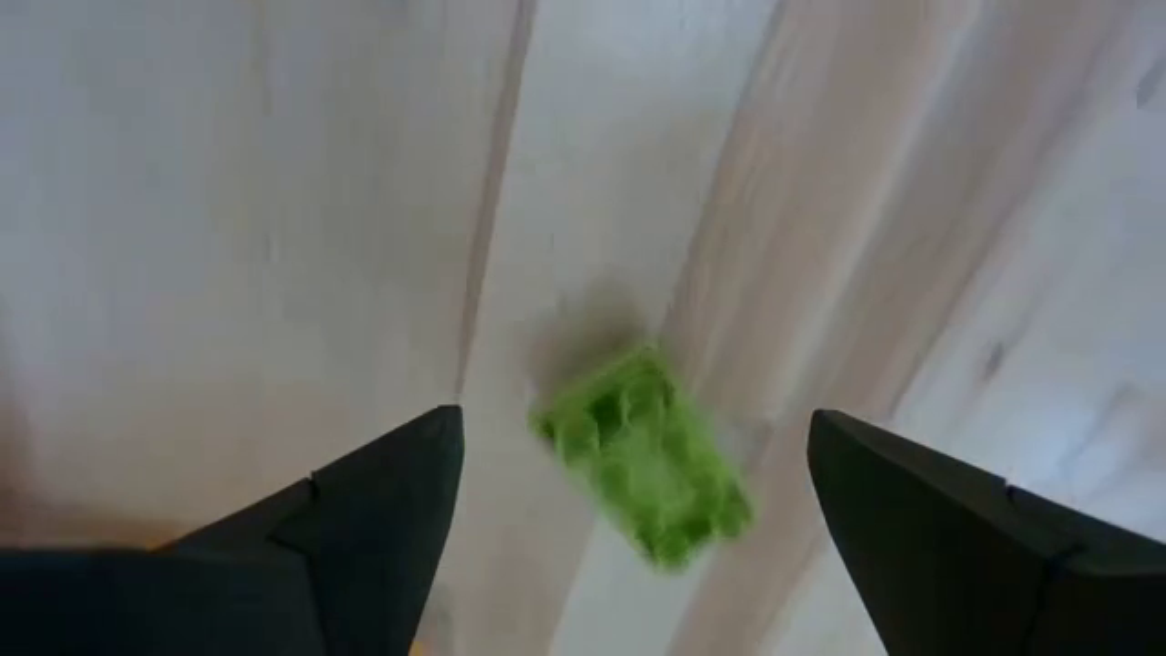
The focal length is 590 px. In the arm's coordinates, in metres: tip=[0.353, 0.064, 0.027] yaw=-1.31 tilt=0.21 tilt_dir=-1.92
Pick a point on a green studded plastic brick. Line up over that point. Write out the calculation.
Green studded plastic brick: at (622, 427)
Where the gripper would land: (598, 337)
Error right in the picture ~ 0.002 m
Error up in the picture ~ -0.013 m
Picture right, in the arm's axes = (cos(yaw), sin(yaw)) = (cos(-1.31), sin(-1.31)) = (0.258, -0.966)
Picture up, in the arm's axes = (-sin(yaw), cos(yaw)) = (0.966, 0.258)
Move = error right * picture right + error up * picture up = 0.002 * (0.258, -0.966) + (-0.013) * (0.966, 0.258) = (-0.012, -0.005) m
New position = tip + move = (0.353, 0.064) + (-0.012, -0.005) = (0.341, 0.059) m
Length of the move = sqrt((-0.012)**2 + (-0.005)**2) = 0.013 m
Lined up already (within 0.02 m)? 0.013 < 0.02, so yes
